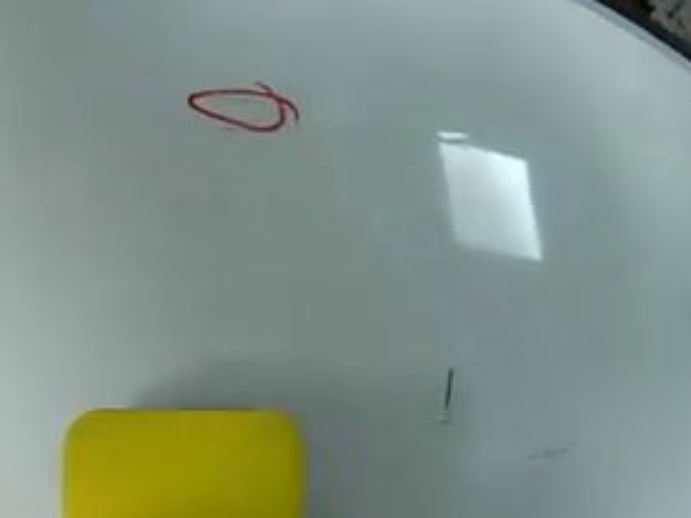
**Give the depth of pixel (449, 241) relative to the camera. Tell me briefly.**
0.179 meters or so.

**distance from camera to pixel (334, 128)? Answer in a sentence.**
I'd estimate 0.181 meters.

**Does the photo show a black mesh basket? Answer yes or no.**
no

